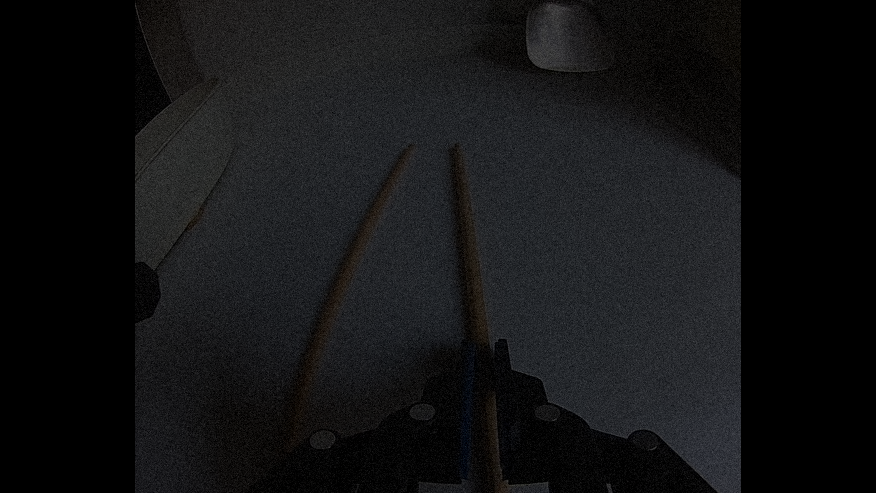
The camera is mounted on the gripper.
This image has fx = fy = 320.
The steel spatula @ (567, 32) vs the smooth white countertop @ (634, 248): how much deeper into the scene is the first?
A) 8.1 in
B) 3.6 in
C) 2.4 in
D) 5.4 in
B
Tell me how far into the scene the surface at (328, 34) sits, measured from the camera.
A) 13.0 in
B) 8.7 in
A
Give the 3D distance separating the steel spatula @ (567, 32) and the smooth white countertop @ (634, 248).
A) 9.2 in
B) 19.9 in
A
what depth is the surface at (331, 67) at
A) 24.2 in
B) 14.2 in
B
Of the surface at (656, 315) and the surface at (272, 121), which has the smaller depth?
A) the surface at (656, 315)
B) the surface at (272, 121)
A
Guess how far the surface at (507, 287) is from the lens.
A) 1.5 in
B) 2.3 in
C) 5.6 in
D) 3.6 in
C
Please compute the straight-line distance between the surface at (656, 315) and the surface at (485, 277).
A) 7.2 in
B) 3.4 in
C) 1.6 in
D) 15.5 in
B
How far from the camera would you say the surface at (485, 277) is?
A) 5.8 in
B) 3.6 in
A
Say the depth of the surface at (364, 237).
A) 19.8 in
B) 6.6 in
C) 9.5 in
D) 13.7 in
B
